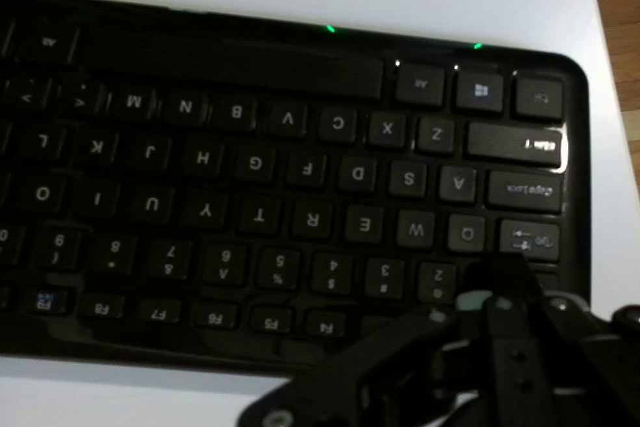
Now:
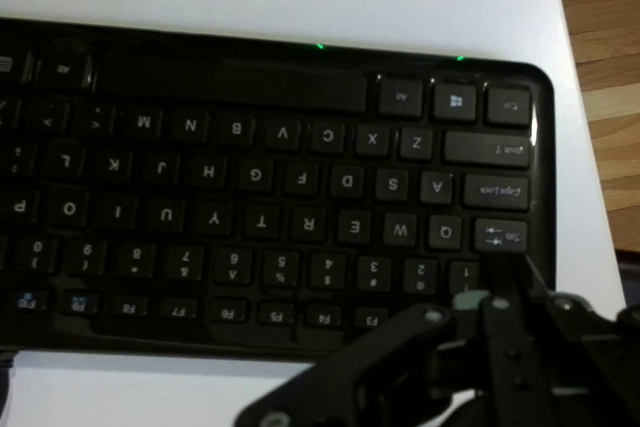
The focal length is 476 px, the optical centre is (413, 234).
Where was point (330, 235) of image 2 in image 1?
[336, 233]
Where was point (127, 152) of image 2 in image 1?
[112, 133]
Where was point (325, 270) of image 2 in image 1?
[329, 272]
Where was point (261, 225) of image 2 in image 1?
[259, 219]
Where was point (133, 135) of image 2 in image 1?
[120, 115]
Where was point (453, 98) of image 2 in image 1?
[478, 87]
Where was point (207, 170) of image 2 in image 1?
[201, 157]
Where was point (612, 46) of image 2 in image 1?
[623, 71]
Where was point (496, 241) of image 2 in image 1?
[524, 245]
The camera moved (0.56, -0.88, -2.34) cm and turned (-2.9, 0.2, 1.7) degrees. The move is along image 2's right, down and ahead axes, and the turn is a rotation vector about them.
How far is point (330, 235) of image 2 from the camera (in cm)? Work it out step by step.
Match in image 1: (336, 233)
Lens distortion: small
Corrected for the turn = (336, 233) rotated by (2.9, -0.2, -1.7) degrees = (334, 211)
Disparity in y = 211 − 235 = -24 px
Pixels from centre = 211 − 234 = -23 px
Depth = (focal length × move down − pixels from centre × move ahead) / disparity = (476 × (-0.88) − (-23) × (-2.34)) / (-24) = (-418.88 − 53.82) / (-24) = -472.7 / (-24) = 19.7 cm
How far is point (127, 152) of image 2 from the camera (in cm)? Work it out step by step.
Match in image 1: (112, 133)
Lens distortion: small
Corrected for the turn = (112, 133) rotated by (2.9, -0.2, -1.7) degrees = (103, 116)
Disparity in y = 116 − 152 = -36 px
Pixels from centre = 116 − 234 = -118 px
Depth = (focal length × move down − pixels from centre × move ahead) / disparity = (476 × (-0.88) − (-118) × (-2.34)) / (-36) = (-418.88 − 276.12) / (-36) = -695 / (-36) = 19.3 cm
